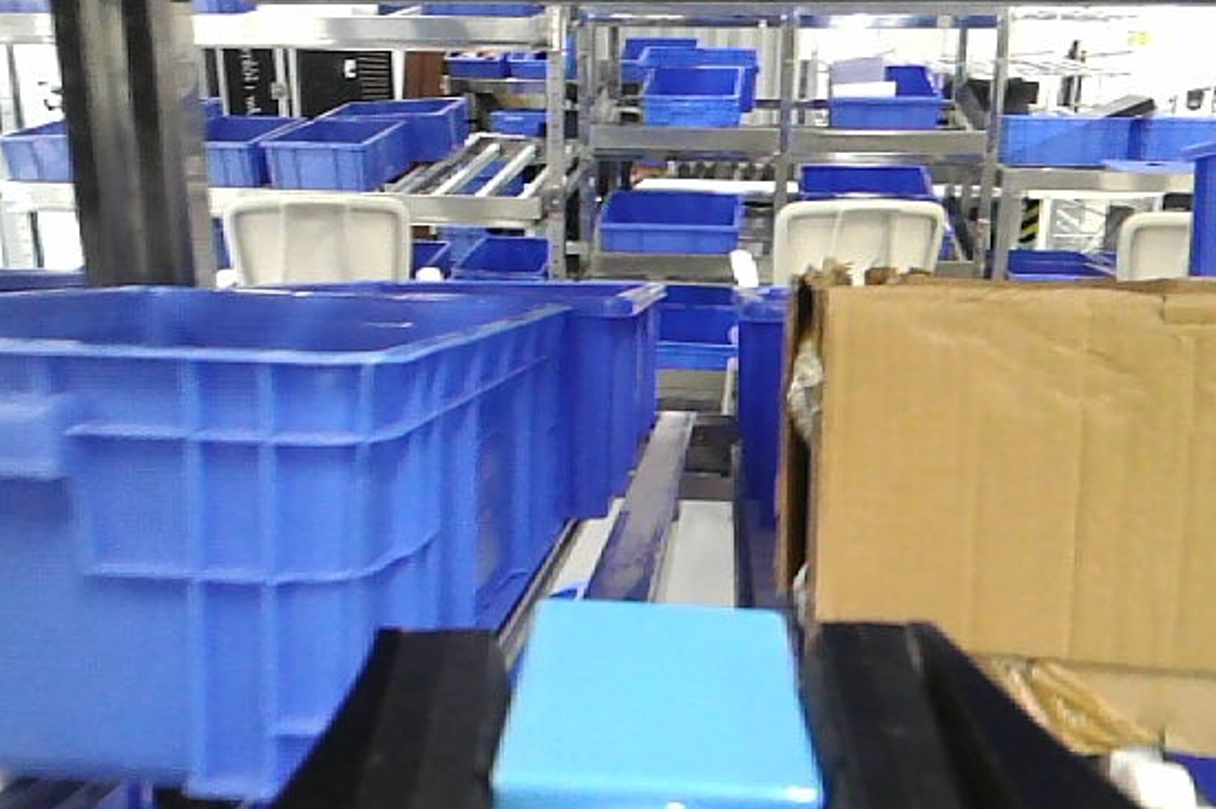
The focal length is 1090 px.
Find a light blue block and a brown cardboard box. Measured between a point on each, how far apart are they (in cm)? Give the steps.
Light blue block: pixel (657, 785), depth: about 9.0 cm
Brown cardboard box: pixel (1080, 476), depth: about 42.9 cm
Difference in the image plane: about 16.5 cm
Depth difference = 42.9 - 9.0 = 33.9 cm
Distance = sqrt(difference in the image plane^2 + depth difference^2) = sqrt(16.5^2 + 33.9^2) = 37.7 cm
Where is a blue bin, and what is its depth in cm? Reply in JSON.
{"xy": [204, 487], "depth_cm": 35.7}
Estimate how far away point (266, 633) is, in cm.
37.2
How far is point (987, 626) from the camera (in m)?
0.441
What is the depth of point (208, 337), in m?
0.799
